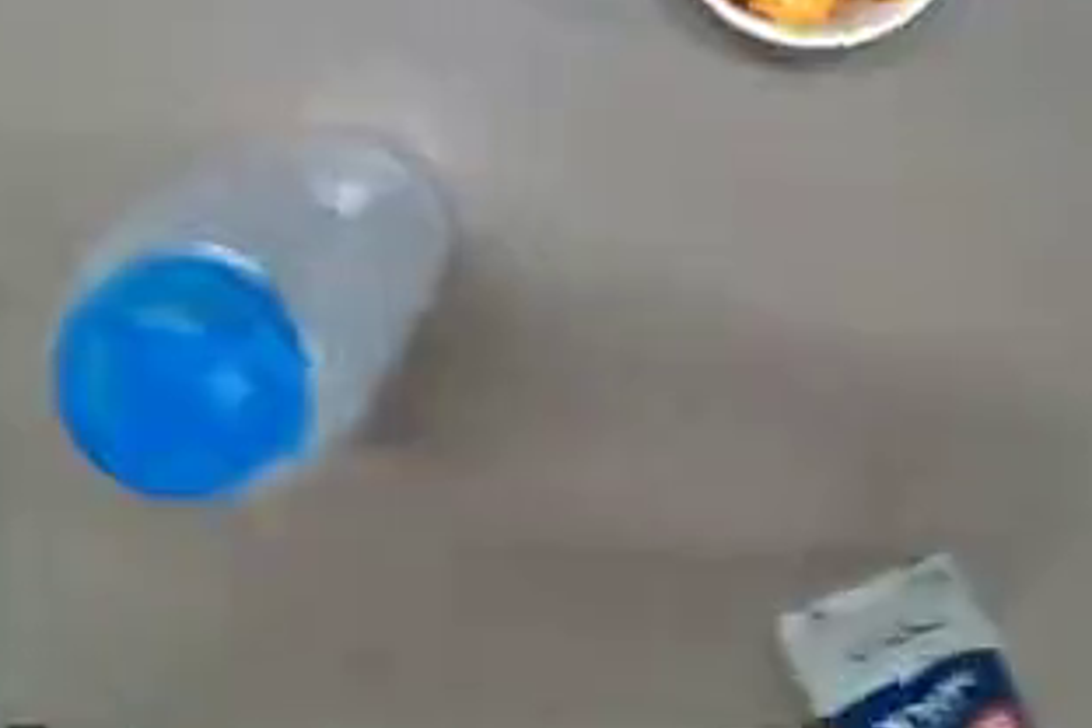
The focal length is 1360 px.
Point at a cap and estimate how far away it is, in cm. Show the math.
Pixel: (183, 372)
Endpoints: (57, 376), (309, 376)
Span in the image = 309 - 57 = 252 px
Physical span ≈ 6.5 cm
Distance from the camera = focal length · physical span / span in the image = 1360 · 6.5 / 252 = 35.1 cm
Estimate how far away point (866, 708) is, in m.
0.490
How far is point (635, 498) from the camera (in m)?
0.597
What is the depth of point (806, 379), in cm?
58.2
